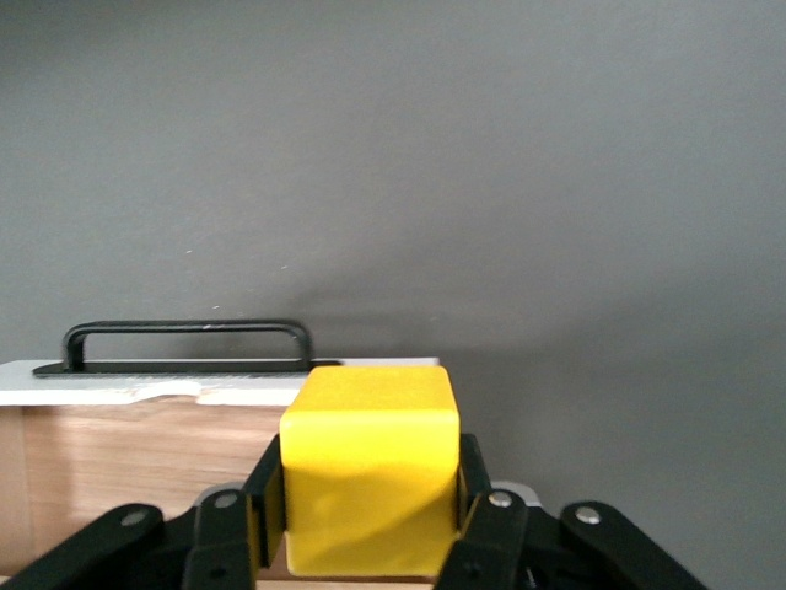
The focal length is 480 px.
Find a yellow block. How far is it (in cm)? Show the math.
Position in the image: (370, 433)
Opposite edges: (284, 470), (456, 470)
Apparent size = 456 − 284 = 172 px
True size ≈ 4.7 cm
Distance = focal length × true size / apparent size = 480 × 4.7 / 172 = 13.1 cm
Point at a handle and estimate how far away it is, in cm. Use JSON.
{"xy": [75, 338], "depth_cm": 30.4}
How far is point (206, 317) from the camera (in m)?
0.454
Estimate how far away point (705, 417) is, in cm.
45.2
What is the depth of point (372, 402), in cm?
13.7
